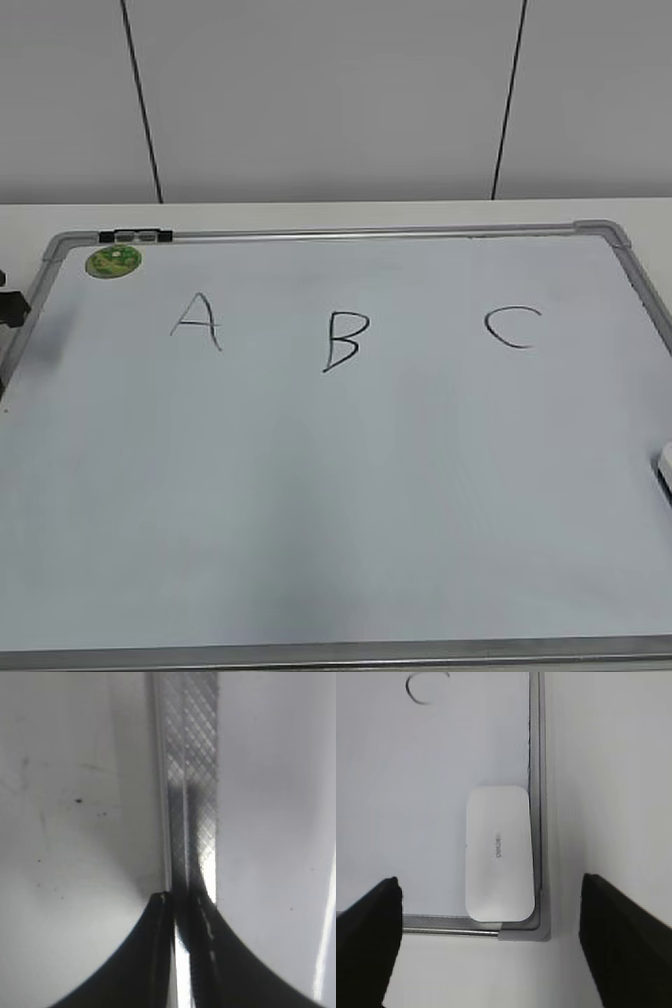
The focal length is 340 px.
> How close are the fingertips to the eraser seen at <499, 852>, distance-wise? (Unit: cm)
The fingertips are 20.8 centimeters from the eraser seen at <499, 852>.
